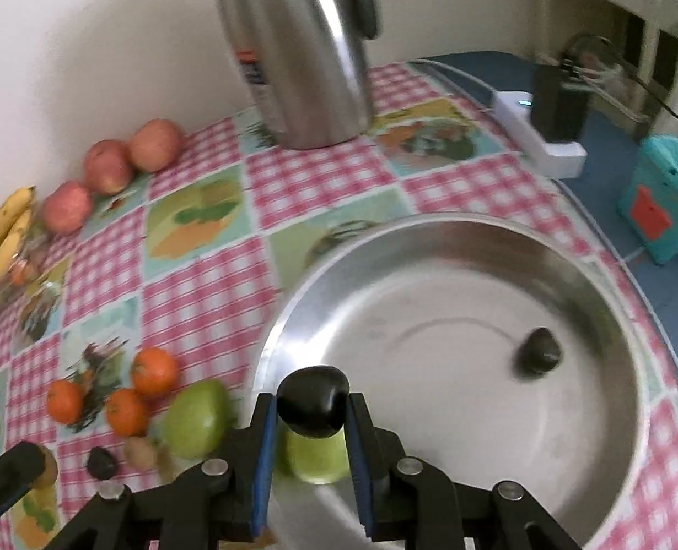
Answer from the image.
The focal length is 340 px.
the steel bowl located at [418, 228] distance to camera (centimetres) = 21.4
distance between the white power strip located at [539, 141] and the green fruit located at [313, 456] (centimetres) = 30.7
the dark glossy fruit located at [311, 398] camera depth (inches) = 4.4
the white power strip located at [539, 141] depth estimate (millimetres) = 252
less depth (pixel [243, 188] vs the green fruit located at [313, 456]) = green fruit located at [313, 456]
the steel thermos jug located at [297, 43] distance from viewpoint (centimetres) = 24.2
